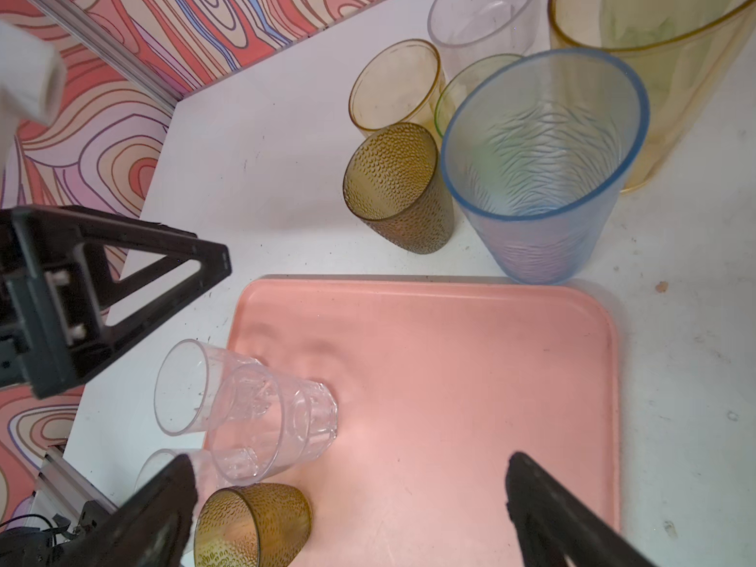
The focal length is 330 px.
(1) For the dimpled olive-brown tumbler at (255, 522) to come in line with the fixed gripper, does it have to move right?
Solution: Yes
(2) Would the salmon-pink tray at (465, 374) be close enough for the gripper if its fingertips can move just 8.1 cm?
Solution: No
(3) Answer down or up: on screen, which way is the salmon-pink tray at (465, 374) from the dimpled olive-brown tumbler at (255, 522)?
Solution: Up
